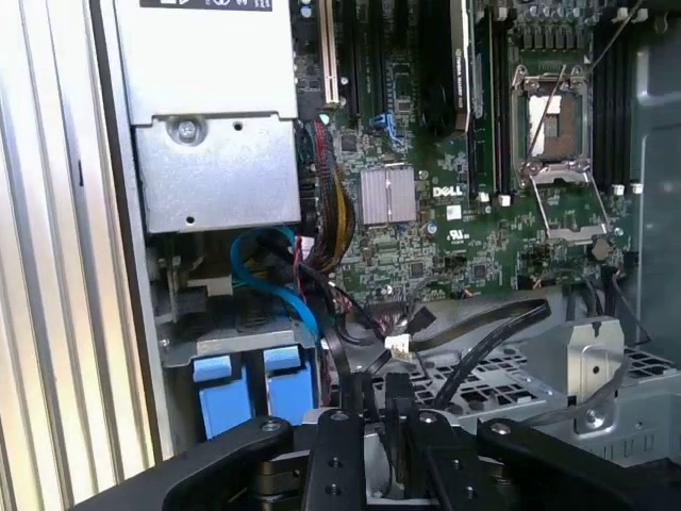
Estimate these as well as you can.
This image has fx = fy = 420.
The spot at pixel (266, 85) is less than 40 centimeters from camera, true? (yes/no)
Answer: Yes
does the spot at pixel (477, 460) sit further than 18 centimeters away from the lens
(yes/no)
Answer: No
camera to the spot at pixel (121, 67) distance pls
Answer: 15.8 centimeters
What's the distance from my viewpoint to the perforated grey metal cage at (511, 377)?
Answer: 34.1 centimeters
between the spot at pixel (518, 146) and the spot at pixel (203, 376) which is further from camera
Answer: The spot at pixel (518, 146)
Camera-to-spot at pixel (60, 69) range?
Answer: 29.7 centimeters
